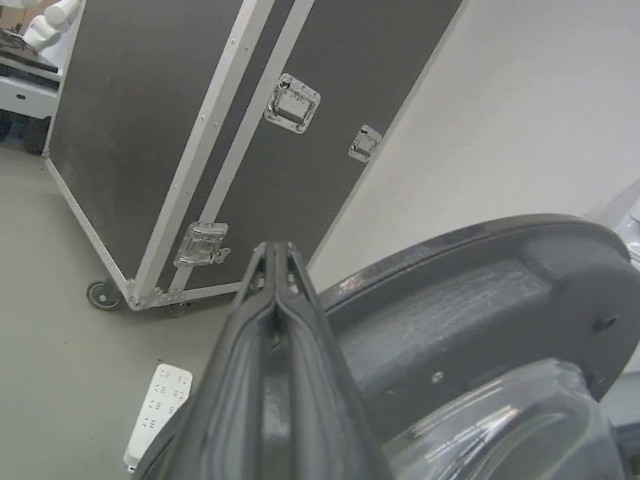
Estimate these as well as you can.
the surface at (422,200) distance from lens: 1.14 metres
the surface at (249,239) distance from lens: 0.91 metres
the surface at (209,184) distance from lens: 0.71 metres
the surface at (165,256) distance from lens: 0.73 metres
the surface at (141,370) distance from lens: 0.78 metres
